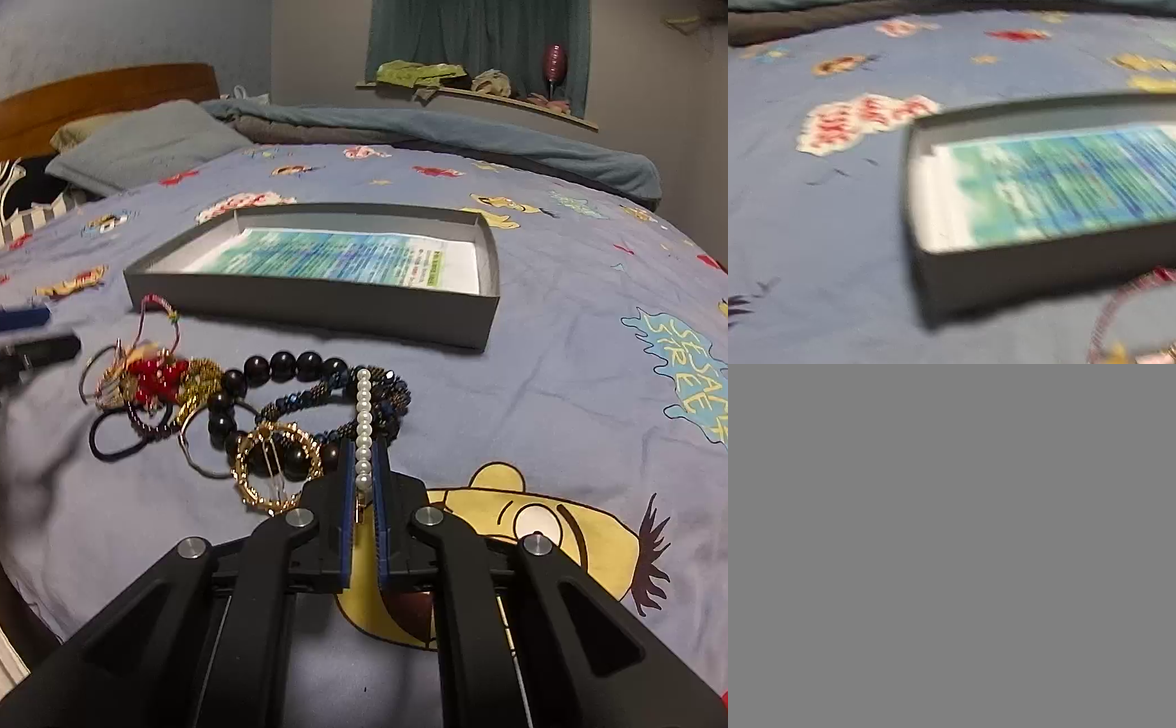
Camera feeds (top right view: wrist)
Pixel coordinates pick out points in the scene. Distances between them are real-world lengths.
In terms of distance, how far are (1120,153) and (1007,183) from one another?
10.1cm

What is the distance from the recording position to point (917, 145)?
0.331 meters

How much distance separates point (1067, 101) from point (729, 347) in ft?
1.007

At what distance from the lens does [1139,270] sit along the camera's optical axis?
0.191 metres

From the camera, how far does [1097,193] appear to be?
0.885 ft

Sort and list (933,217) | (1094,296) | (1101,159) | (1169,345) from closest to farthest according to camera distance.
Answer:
(1169,345)
(1094,296)
(933,217)
(1101,159)

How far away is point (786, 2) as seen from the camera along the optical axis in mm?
1097

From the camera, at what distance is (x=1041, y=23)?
0.936m

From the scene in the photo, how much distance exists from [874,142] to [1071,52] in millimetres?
414

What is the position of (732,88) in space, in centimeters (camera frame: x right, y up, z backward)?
(-38.5, 18.3, -66.0)

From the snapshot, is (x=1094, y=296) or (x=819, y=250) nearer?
(x=1094, y=296)

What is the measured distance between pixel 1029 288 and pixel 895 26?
0.922 metres

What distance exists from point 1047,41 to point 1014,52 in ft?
0.381

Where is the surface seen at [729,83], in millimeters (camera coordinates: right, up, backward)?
(-415, 204, -699)

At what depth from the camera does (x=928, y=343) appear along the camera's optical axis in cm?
17.7

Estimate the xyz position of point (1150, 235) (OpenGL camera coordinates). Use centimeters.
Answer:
(9.2, -2.3, -18.1)

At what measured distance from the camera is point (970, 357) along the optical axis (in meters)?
0.167

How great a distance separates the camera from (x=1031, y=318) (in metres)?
0.180

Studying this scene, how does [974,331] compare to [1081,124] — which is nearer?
[974,331]

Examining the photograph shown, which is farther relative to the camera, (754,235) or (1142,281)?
(754,235)

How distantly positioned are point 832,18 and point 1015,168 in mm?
984

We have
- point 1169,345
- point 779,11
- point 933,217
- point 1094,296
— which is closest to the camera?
point 1169,345

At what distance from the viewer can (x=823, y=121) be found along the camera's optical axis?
0.453 meters
